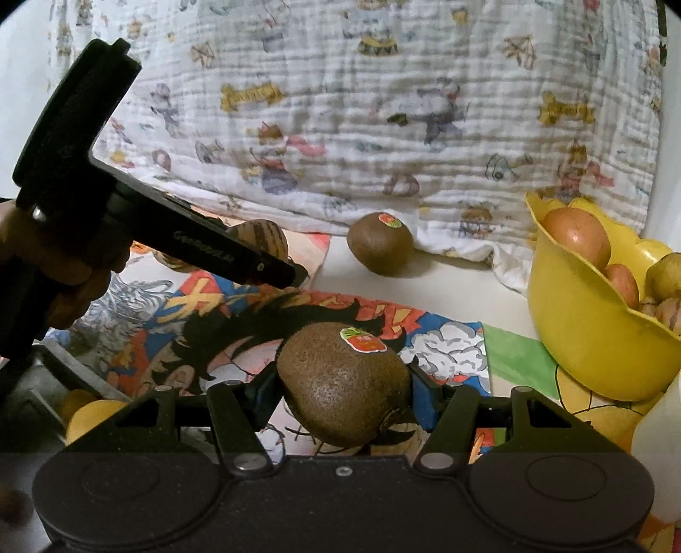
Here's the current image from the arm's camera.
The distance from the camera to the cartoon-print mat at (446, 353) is 22.3 cm.
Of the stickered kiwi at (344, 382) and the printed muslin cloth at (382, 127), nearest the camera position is the stickered kiwi.
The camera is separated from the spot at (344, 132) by 27.9 cm.
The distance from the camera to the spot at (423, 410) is 10.8 cm.
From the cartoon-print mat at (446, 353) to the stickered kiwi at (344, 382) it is 13.4 cm.
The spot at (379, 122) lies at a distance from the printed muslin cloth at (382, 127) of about 0.7 cm.
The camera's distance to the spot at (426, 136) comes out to 26.4 cm.
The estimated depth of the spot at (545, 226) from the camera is 21.6 cm.
